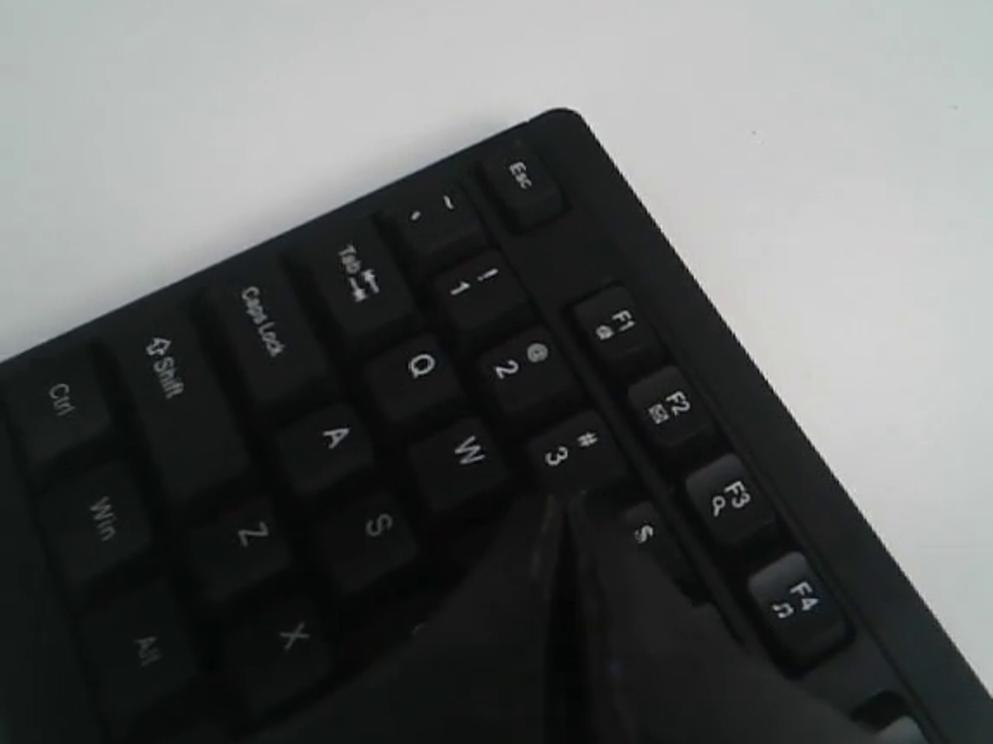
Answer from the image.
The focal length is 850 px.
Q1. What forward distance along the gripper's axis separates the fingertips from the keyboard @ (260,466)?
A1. Around 1.4 in forward.

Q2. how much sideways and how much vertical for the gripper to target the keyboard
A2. The move is 2.1 in to the left and 0.1 in up.

